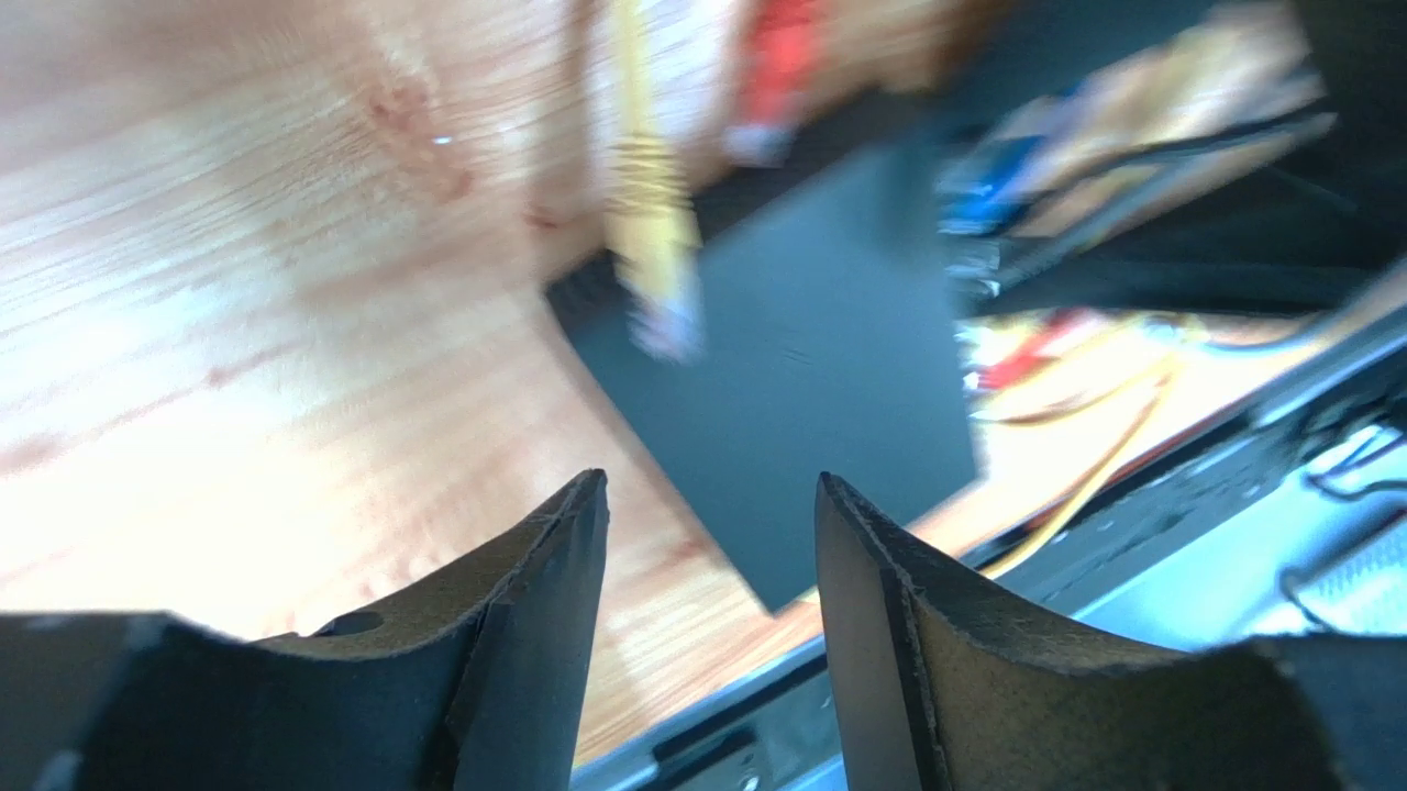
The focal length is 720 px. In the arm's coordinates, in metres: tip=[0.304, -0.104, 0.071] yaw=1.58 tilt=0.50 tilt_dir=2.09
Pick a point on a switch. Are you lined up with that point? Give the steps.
Switch: at (826, 379)
Spot straight below the gripper: (637, 383)
Offset right in the image ≈ 0.057 m
Offset up in the image ≈ -0.015 m
Image right, in the arm's axes = (cos(yaw), sin(yaw)) = (cos(1.58), sin(1.58)) = (-0.009, 1.000)
Image up, in the arm's axes = (-sin(yaw), cos(yaw)) = (-1.000, -0.009)
Move = offset right × image right + offset up × image up = 0.057 × (-0.009, 1.000) + (-0.015) × (-1.000, -0.009) = (0.014, 0.057) m
New position = tip + move = (0.304, -0.104) + (0.014, 0.057) = (0.318, -0.047) m
Distance to move = √(0.014² + 0.057²) = 0.059 m
Lined up (within 0.02 m)? 0.059 ≥ 0.02, so no
